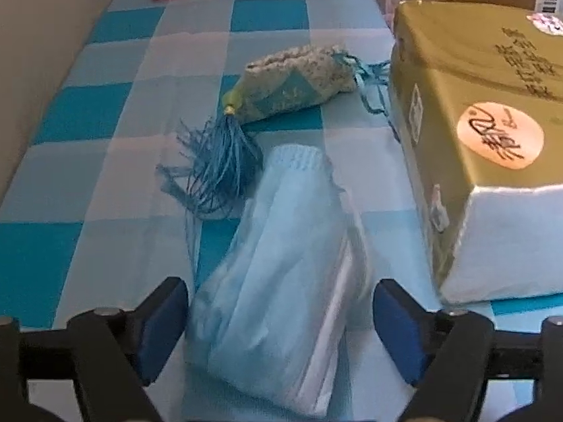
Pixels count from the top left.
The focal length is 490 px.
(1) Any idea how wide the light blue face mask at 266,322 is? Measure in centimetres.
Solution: 4.3 centimetres
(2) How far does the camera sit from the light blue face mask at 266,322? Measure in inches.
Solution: 5.2 inches
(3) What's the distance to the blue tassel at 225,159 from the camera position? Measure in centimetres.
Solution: 20.6 centimetres
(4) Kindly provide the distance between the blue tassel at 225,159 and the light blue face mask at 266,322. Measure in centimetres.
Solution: 9.0 centimetres
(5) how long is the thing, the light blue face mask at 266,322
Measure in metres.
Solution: 0.077 metres
